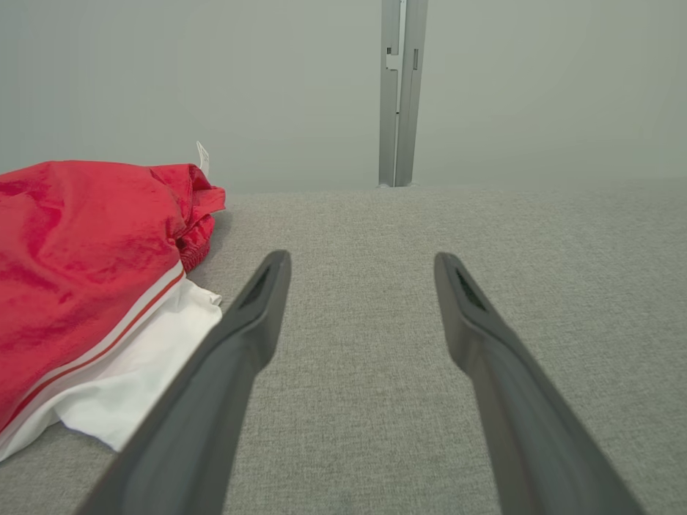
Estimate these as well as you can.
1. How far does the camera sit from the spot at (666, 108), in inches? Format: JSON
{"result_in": 27}
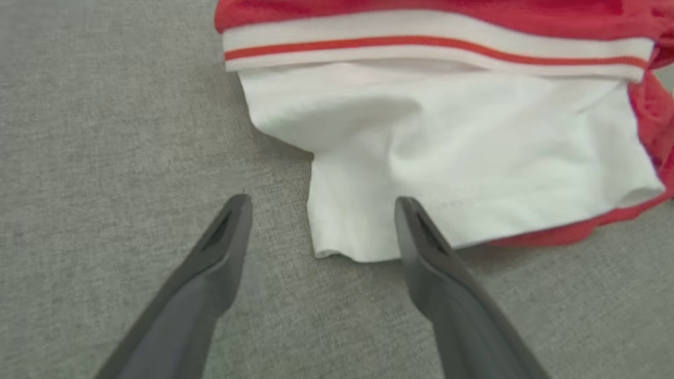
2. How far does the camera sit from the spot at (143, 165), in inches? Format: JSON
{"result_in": 5}
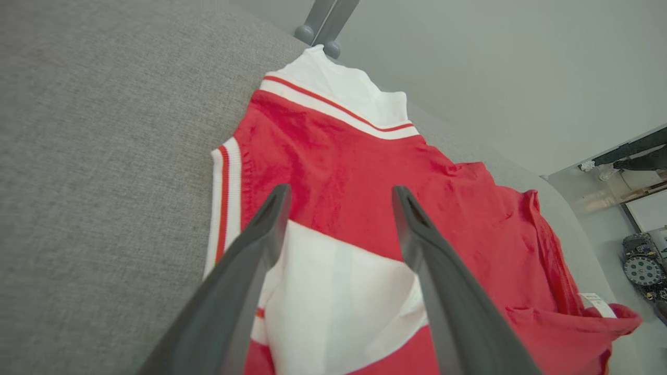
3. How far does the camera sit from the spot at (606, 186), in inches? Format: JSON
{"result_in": 112}
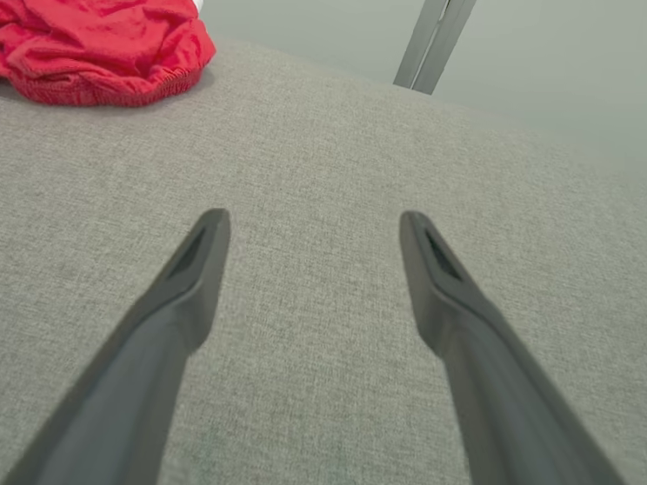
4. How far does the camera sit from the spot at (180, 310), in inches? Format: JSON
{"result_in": 3}
